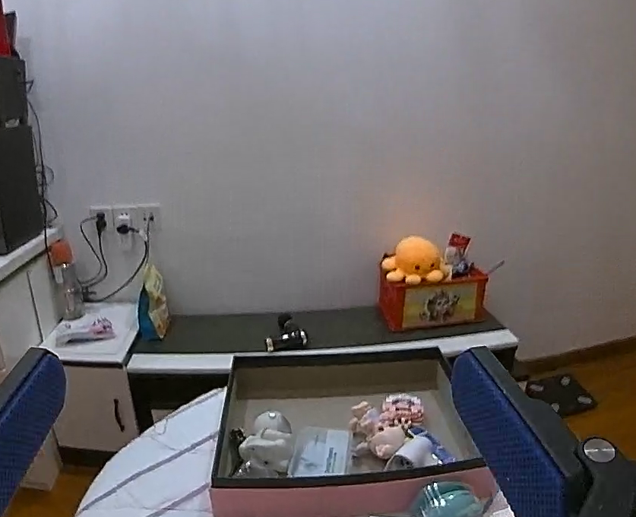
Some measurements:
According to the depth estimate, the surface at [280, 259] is 1.57 meters from the camera.
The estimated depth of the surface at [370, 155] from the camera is 1.51 meters.
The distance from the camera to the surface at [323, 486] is 0.40 meters.
